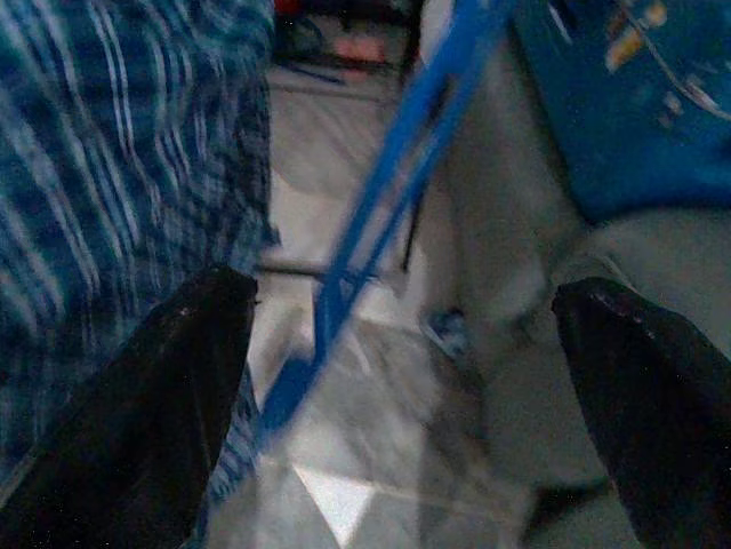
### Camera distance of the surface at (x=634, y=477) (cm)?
7.4 cm

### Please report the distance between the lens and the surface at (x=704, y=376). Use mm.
63 mm

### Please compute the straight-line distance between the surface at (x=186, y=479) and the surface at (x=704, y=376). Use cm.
7.7 cm

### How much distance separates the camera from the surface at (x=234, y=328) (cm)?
9.0 cm

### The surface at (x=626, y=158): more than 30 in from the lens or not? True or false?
false

